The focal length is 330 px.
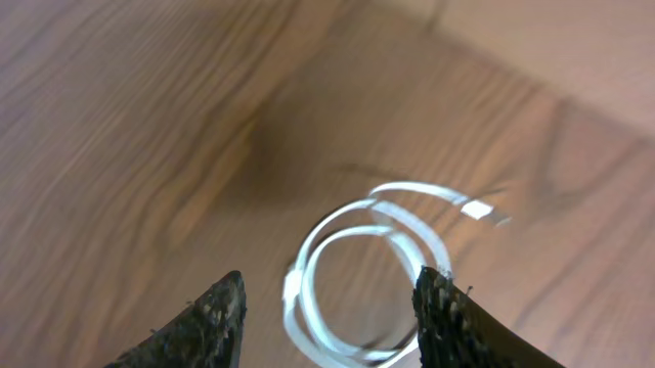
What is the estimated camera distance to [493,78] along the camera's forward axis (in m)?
0.27

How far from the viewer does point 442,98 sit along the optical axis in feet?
0.88

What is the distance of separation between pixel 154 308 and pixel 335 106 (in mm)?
205

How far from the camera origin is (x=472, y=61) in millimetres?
274

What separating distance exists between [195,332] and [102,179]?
0.853 feet

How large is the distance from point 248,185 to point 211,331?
0.19 metres

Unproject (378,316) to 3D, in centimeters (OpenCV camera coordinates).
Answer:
(3.7, 9.2, 22.8)

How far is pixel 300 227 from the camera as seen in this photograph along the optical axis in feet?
0.81

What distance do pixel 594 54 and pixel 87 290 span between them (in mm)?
396

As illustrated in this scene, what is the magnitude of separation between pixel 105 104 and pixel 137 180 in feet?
0.26

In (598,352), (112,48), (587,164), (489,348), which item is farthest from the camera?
(112,48)

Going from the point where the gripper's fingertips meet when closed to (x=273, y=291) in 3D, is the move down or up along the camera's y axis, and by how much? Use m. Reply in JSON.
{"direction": "down", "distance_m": 0.043}

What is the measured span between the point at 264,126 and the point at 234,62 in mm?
68

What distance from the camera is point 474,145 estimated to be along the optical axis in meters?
0.26

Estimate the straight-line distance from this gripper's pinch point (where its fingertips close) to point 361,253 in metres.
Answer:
0.15

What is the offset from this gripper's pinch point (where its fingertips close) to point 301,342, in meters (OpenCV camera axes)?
(-0.016, 0.076, 0.133)

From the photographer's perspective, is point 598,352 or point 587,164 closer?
point 598,352

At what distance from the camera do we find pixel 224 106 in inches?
10.96

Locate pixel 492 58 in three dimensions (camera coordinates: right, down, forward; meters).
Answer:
(0.139, -0.102, 0.272)

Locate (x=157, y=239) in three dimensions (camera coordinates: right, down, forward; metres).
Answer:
(-0.128, 0.044, 0.253)

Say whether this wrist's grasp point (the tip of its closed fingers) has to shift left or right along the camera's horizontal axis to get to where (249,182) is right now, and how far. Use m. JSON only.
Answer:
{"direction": "left", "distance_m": 0.059}

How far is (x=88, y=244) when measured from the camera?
25.6 cm

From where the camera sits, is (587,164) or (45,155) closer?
(587,164)

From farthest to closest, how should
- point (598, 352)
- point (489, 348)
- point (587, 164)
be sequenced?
point (587, 164), point (598, 352), point (489, 348)

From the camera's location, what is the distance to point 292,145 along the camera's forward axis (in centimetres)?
26.5

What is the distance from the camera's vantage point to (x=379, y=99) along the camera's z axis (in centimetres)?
27.1
